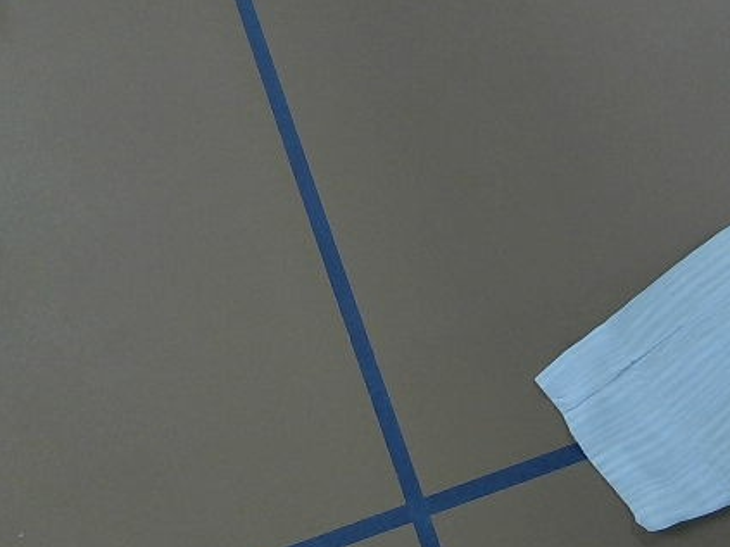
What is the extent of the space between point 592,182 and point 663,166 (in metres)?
0.04

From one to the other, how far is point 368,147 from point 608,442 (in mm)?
216

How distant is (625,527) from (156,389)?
270 millimetres

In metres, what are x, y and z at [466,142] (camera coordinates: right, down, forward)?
(0.059, -0.076, 0.466)

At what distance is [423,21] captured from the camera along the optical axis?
0.49 meters

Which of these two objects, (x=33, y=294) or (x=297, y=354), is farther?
(x=33, y=294)

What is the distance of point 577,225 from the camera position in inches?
17.46

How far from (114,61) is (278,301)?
0.19 m

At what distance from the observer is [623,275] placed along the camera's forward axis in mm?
433

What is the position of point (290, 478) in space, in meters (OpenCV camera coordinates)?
(-0.041, 0.113, 0.441)

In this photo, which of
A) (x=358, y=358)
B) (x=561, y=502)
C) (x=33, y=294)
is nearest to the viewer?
(x=561, y=502)

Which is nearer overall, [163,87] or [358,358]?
[358,358]

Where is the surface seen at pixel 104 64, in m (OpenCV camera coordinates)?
(-0.163, -0.130, 0.522)

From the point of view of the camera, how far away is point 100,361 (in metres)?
0.48

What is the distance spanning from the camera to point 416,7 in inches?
19.35

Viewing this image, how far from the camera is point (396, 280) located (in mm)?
455

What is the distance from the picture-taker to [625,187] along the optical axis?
44.3 cm

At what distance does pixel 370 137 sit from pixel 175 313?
15.4 centimetres

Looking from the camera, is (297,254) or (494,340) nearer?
(494,340)

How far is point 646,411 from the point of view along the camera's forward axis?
413 mm

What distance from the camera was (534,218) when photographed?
17.67 inches

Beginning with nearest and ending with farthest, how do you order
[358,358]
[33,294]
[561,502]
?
[561,502] < [358,358] < [33,294]

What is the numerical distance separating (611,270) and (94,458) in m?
0.31
